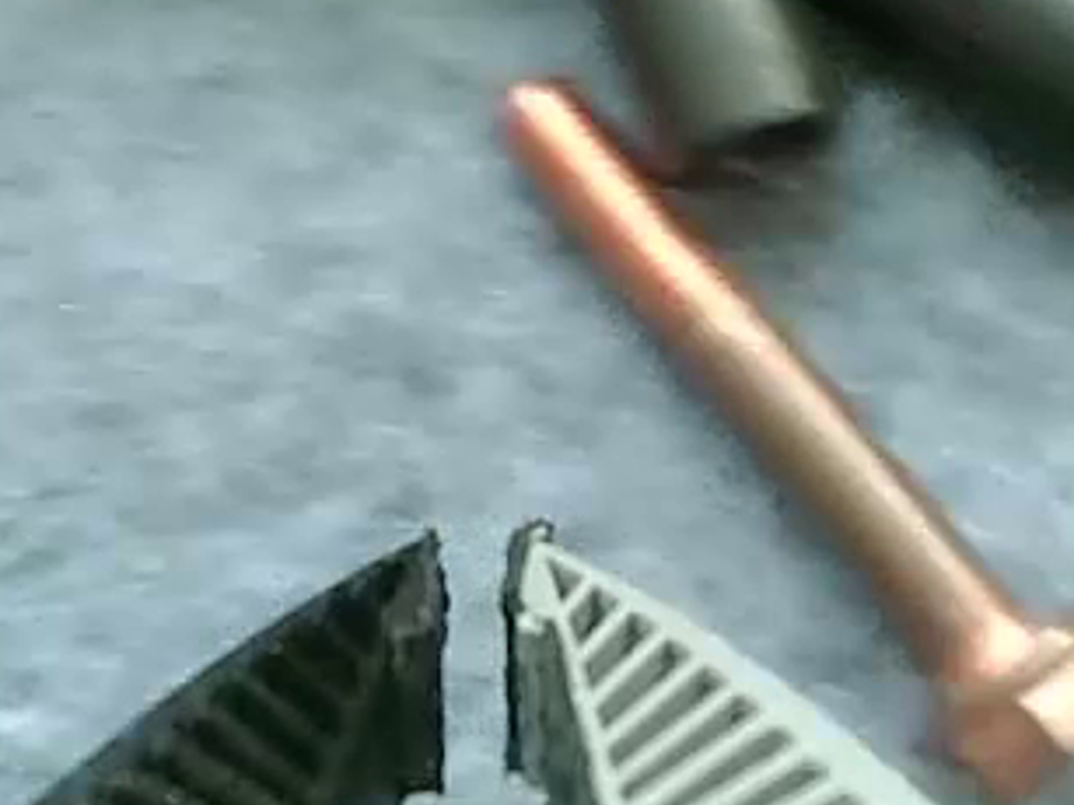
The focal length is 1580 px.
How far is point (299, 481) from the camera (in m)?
0.15
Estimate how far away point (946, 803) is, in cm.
13.9
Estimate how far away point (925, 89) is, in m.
0.15
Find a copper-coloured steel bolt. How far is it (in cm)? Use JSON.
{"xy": [1030, 698], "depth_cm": 12.4}
